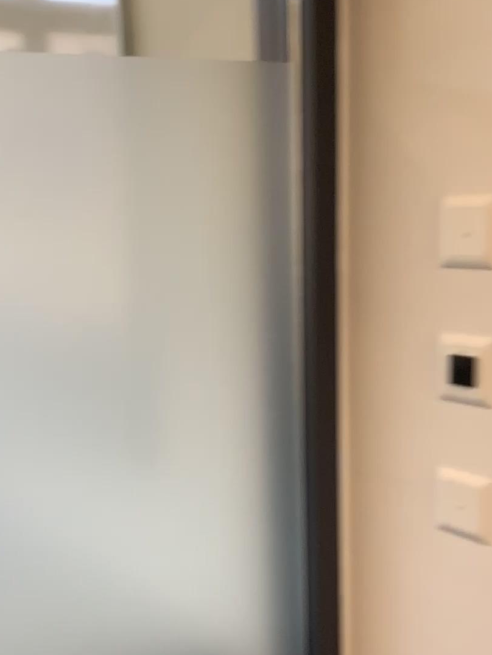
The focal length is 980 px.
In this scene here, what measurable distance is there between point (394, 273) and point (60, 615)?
662mm

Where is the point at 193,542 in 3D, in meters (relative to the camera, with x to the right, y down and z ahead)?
(-0.08, 0.31, 1.40)

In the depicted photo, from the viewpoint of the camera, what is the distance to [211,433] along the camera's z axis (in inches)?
54.8

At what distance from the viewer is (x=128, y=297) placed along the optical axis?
1.28 m

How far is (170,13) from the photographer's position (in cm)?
179

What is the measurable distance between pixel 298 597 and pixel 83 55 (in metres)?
0.88

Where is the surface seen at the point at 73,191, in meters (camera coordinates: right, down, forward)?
(-0.21, -0.17, 1.22)

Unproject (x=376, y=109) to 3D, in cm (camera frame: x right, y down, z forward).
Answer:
(18, -30, 141)

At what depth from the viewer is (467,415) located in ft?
4.36

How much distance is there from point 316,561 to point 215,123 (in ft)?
2.25

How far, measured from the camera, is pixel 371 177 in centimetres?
143

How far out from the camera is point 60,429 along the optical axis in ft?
4.06

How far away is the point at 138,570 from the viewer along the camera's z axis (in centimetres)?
134

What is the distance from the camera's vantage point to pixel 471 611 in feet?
4.45

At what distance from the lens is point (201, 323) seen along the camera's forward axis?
1.37 metres

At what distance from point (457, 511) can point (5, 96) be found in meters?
0.80
